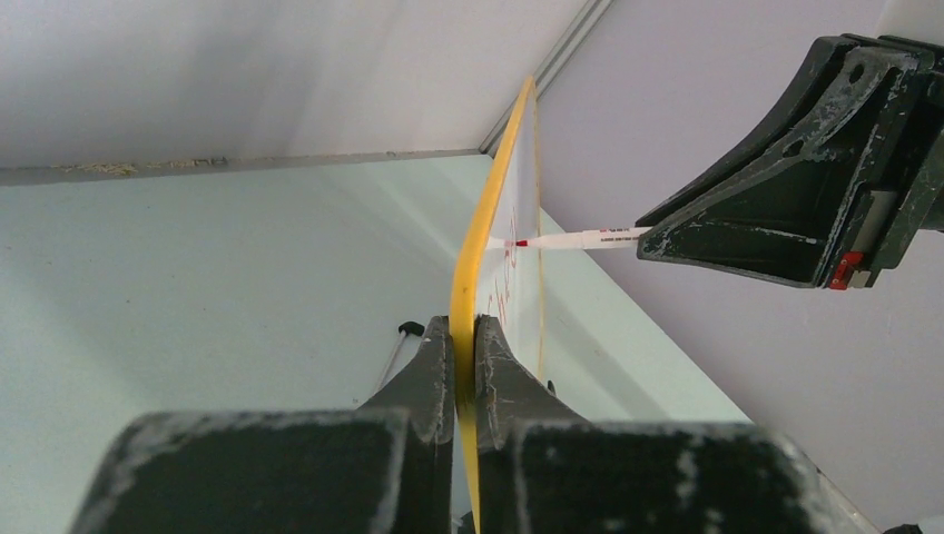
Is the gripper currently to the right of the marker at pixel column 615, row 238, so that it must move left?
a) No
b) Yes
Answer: a
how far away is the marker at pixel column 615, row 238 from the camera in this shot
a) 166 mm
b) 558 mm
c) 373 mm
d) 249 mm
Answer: d
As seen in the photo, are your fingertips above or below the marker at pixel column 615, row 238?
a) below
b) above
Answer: a
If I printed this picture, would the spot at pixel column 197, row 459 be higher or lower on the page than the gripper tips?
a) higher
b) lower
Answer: b
